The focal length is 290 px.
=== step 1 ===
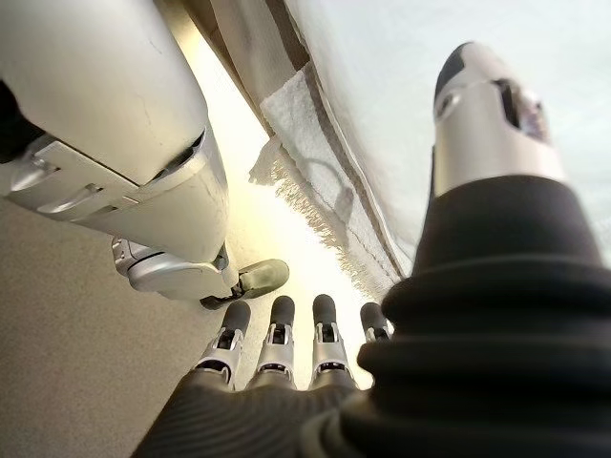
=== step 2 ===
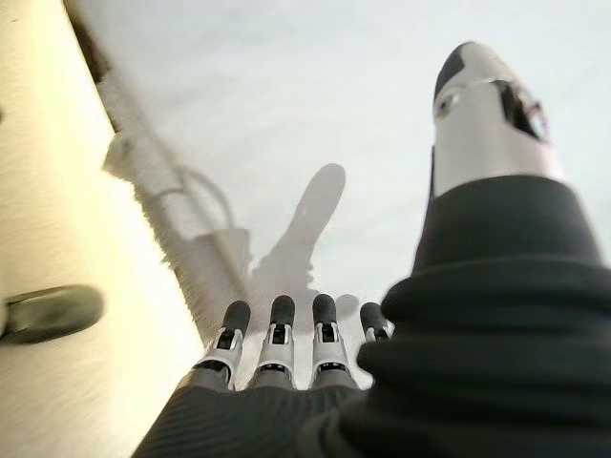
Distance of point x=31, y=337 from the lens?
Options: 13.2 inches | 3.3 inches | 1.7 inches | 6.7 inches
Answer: 13.2 inches
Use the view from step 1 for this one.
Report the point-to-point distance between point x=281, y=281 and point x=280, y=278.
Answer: 0.2 inches
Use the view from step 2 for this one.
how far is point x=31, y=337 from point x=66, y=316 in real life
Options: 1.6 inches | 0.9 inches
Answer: 1.6 inches
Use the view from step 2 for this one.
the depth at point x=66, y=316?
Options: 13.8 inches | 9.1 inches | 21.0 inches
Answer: 13.8 inches
